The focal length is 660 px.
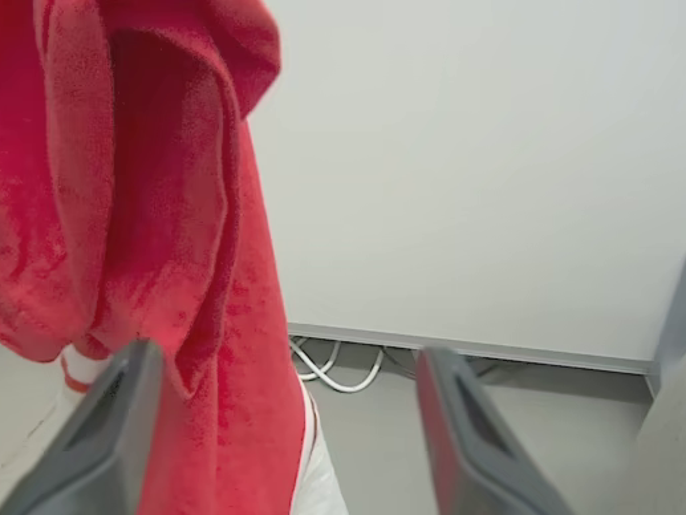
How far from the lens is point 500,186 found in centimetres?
70.0

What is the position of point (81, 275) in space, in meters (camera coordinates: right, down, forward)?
(-0.054, 0.003, 0.131)

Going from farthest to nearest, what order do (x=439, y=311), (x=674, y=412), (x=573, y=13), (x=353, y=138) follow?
(x=439, y=311), (x=353, y=138), (x=573, y=13), (x=674, y=412)

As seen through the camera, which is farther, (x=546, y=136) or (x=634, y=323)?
(x=634, y=323)

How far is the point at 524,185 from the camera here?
695 mm

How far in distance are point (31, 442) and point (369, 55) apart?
58.3 cm

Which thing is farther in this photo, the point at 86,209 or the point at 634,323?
the point at 634,323

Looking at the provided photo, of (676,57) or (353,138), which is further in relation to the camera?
(353,138)

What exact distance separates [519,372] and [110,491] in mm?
848

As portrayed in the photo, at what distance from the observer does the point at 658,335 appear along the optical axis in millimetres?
753

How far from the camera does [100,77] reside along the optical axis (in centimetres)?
10.5

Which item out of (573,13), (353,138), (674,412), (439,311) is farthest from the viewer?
(439,311)

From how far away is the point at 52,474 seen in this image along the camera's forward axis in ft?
0.240

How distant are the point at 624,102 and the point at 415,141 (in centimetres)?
19.6

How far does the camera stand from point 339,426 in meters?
0.776

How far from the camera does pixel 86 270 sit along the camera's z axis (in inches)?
5.11

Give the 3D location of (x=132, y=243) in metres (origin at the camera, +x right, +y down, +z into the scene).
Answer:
(-0.043, -0.003, 0.130)

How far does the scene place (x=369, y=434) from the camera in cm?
76.8

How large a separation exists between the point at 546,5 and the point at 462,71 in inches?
3.50

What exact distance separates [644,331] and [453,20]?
404 mm

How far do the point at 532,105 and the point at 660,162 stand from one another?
136mm

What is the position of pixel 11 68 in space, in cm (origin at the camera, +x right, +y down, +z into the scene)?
(-6.5, -3.7, 12.7)

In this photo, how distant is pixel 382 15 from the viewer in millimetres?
640
